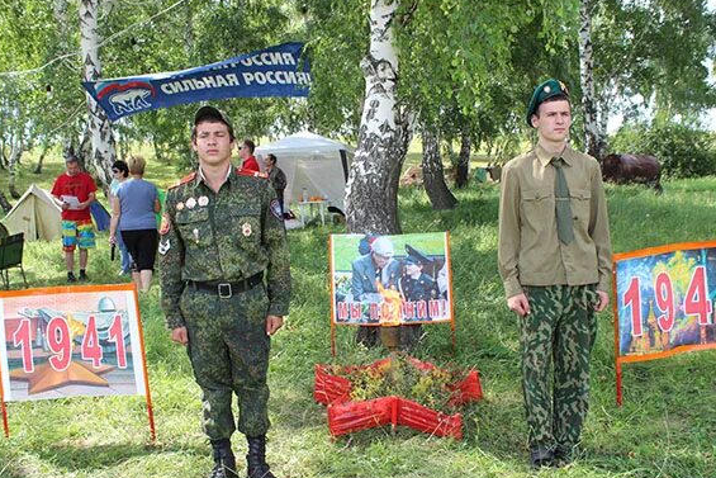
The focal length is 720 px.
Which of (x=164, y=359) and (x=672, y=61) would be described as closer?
(x=164, y=359)

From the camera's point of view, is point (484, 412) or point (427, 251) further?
point (427, 251)

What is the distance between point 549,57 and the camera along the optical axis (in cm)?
1300

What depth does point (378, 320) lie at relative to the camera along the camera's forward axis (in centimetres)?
537

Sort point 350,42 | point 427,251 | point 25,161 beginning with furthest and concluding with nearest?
1. point 25,161
2. point 350,42
3. point 427,251

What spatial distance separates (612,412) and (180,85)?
282 inches

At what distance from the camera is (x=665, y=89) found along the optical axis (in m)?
32.0

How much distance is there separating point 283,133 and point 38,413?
78.1 ft

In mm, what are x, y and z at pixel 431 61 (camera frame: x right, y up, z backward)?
(663, 1600, -6487)

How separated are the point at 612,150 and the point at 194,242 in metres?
29.3

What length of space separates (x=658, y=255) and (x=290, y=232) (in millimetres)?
9571

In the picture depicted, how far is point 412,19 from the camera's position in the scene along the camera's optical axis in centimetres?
601

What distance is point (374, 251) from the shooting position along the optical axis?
5479mm

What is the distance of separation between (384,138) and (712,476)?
3.53 metres

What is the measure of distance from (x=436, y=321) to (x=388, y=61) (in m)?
2.15

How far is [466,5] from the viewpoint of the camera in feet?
17.2

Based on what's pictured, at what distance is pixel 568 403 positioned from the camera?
3850mm

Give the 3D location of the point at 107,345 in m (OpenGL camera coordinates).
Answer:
(-1.53, -0.65, -4.44)

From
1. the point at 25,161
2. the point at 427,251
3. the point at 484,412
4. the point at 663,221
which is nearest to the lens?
the point at 484,412

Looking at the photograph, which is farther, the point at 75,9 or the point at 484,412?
the point at 75,9

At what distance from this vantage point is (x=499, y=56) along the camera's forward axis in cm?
616

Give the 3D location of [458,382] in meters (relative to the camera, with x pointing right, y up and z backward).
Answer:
(0.67, -0.95, -4.80)

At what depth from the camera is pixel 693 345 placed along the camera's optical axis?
4.84 m
